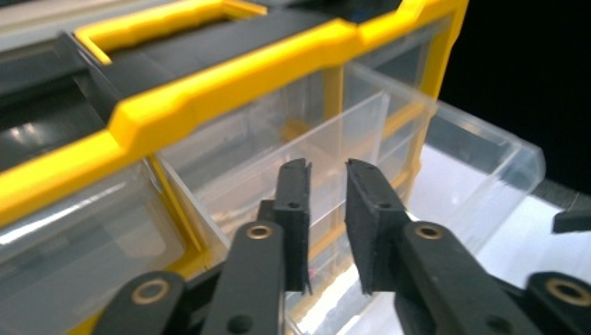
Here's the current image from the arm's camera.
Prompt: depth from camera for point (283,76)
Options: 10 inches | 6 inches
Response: 6 inches

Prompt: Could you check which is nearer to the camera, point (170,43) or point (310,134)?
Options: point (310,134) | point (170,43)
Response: point (310,134)

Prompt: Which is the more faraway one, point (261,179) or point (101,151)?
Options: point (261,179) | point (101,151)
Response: point (261,179)

